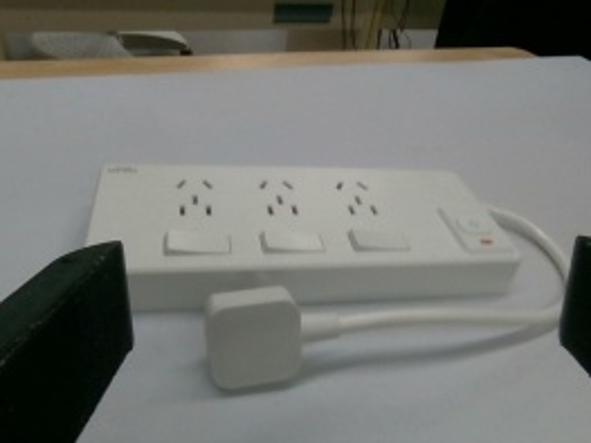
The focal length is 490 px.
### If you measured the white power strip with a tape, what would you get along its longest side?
Approximately 209mm.

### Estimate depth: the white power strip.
I'd estimate 242mm.

